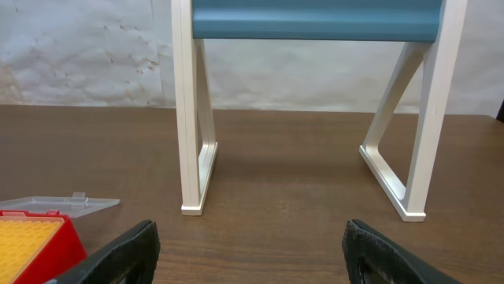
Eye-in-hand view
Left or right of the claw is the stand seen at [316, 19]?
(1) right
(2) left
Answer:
(1) right
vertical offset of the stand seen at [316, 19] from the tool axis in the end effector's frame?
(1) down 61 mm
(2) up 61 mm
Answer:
(2) up 61 mm
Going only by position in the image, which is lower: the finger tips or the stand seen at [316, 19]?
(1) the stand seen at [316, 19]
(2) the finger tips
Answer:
(2) the finger tips
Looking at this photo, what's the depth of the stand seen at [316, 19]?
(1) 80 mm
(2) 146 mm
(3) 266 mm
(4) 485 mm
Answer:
(3) 266 mm
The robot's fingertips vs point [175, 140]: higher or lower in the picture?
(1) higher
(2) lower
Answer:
(2) lower
